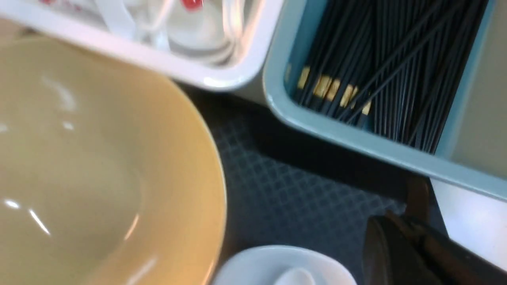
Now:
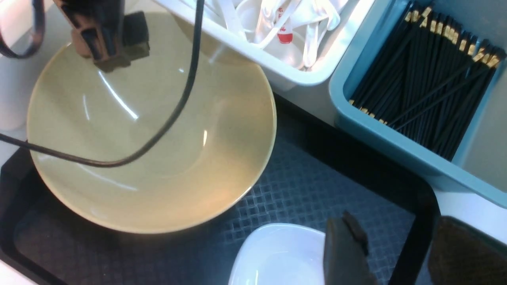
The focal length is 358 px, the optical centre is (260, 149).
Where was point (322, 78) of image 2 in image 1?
[253, 72]
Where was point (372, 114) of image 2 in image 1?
[336, 82]
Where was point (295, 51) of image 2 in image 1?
[212, 13]
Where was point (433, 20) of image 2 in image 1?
out of view
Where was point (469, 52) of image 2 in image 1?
out of view
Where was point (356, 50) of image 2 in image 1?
[296, 11]
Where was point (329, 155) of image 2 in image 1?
[287, 149]
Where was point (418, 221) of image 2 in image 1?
[408, 210]
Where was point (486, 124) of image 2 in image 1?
[488, 63]
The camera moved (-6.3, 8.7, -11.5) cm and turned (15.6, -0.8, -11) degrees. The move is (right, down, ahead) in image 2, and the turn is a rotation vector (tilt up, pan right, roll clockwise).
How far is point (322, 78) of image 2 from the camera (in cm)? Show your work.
In image 1: (253, 72)
Lens distortion: small
With the camera's turn undone = (253, 72) rotated by (-15.6, 0.8, 11) degrees = (263, 171)
Shift in y = 171 - 78 = 93 px
Pixels from centre = 171 - 149 = 22 px
Depth = (focal length * move down - pixels from centre * move ahead) / shift = (358 * 8.7 - 22 * (-11.5)) / 93 = (3114.6 - (-253)) / 93 = 3367.6 / 93 = 36.2 cm
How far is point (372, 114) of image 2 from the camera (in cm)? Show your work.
In image 1: (336, 82)
Lens distortion: small
With the camera's turn undone = (336, 82) rotated by (-15.6, 0.8, 11) degrees = (343, 196)
Shift in y = 196 - 114 = 82 px
Pixels from centre = 196 - 149 = 47 px
Depth = (focal length * move down - pixels from centre * move ahead) / shift = (358 * 8.7 - 47 * (-11.5)) / 82 = (3114.6 - (-540.5)) / 82 = 3655.1 / 82 = 44.6 cm
